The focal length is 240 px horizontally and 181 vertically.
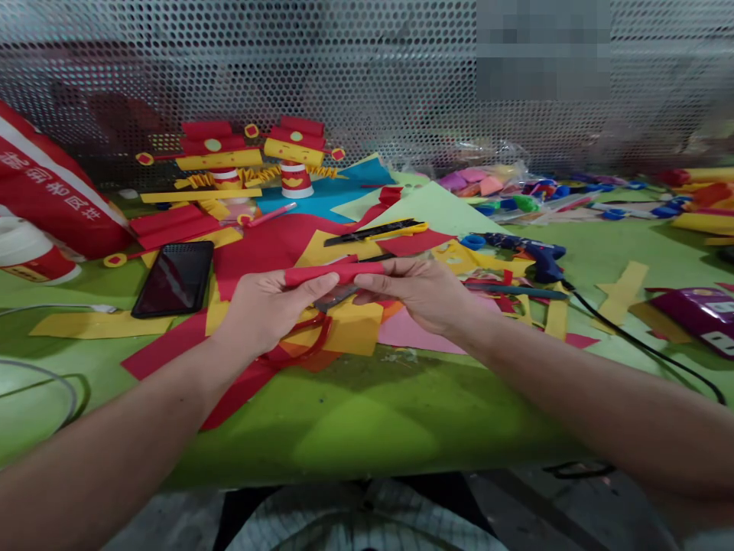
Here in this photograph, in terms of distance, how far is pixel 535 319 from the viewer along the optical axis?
31.9cm

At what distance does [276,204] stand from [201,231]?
16.4 cm

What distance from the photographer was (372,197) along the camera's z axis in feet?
1.635

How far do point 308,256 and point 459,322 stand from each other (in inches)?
9.69

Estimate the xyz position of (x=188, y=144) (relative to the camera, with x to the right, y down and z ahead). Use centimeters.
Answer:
(-30.4, -29.6, 36.9)

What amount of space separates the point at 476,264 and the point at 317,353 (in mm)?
252

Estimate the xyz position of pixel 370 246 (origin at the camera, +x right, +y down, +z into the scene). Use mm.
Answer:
(3, -61, 395)

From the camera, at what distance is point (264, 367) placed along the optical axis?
0.217 m

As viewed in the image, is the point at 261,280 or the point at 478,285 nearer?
the point at 261,280

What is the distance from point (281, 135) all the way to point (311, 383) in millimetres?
512

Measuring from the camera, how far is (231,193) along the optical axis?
1.440 feet

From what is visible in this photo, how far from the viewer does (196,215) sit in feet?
1.195

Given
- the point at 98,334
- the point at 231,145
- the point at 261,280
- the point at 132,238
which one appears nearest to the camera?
the point at 261,280

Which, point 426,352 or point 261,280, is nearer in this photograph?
point 261,280

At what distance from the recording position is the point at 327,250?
1.234 ft

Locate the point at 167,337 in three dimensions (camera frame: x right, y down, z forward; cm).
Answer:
(-21.8, 9.0, 22.8)

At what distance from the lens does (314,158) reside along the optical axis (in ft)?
1.419

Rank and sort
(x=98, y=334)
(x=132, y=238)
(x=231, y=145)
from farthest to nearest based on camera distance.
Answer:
1. (x=231, y=145)
2. (x=132, y=238)
3. (x=98, y=334)

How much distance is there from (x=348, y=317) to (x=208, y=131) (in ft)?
1.540

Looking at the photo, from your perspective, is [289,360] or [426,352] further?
[426,352]

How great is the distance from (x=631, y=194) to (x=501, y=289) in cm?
57.0

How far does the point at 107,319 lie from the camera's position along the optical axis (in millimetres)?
230

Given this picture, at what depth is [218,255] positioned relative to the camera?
34.1 centimetres
